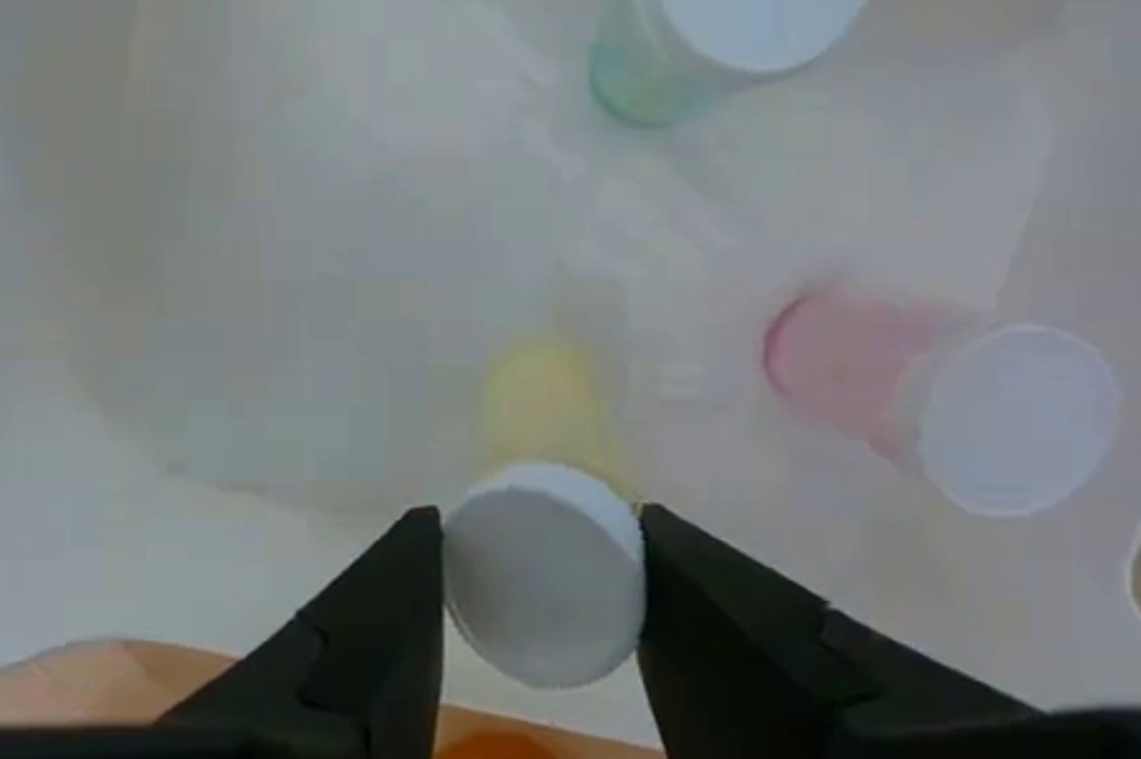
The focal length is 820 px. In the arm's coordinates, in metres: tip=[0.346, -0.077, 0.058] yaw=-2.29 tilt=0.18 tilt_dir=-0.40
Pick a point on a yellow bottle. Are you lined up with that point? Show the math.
Yellow bottle: at (541, 501)
Spot straight below the gripper: (542, 548)
Error right in the picture ≈ -0.001 m
Error up in the picture ≈ 0.011 m
Picture right, in the arm's axes = (cos(yaw), sin(yaw)) = (cos(-2.29), sin(-2.29)) = (-0.659, -0.752)
Picture up, in the arm's axes = (-sin(yaw), cos(yaw)) = (0.752, -0.659)
Move = error right × picture right + error up × picture up = -0.001 × (-0.659, -0.752) + 0.011 × (0.752, -0.659) = (0.009, -0.006) m
New position = tip + move = (0.346, -0.077) + (0.009, -0.006) = (0.355, -0.083) m
Distance to move = √(0.009² + (-0.006)²) = 0.011 m
Lined up (within 0.02 m)? 0.011 < 0.02, so yes
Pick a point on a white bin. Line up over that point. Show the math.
White bin: at (16, 501)
Spot straight below the gripper: (542, 548)
Error right in the picture ≈ -0.090 m
Error up in the picture ≈ -0.004 m
Picture right, in the arm's axes = (cos(yaw), sin(yaw)) = (cos(-2.29), sin(-2.29)) = (-0.659, -0.752)
Picture up, in the arm's axes = (-sin(yaw), cos(yaw)) = (0.752, -0.659)
Move = error right × picture right + error up × picture up = -0.090 × (-0.659, -0.752) + (-0.004) × (0.752, -0.659) = (0.056, 0.070) m
New position = tip + move = (0.346, -0.077) + (0.056, 0.070) = (0.402, -0.007) m
Distance to move = √(0.056² + 0.070²) = 0.090 m
Lined up already (within 0.02 m)? 0.090 ≥ 0.02, so no
